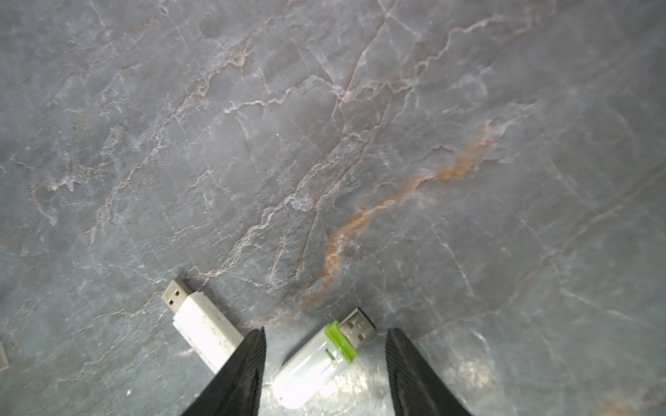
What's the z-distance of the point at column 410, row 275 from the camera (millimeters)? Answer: 97 mm.
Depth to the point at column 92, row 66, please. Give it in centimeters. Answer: 13.1 cm.
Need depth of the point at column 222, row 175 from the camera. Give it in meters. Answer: 0.115 m.
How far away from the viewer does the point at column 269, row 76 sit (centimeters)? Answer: 10.8 cm.
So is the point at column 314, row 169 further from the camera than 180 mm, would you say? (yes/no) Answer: No.
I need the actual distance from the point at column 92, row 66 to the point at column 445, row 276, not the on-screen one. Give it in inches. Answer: 8.2 in.
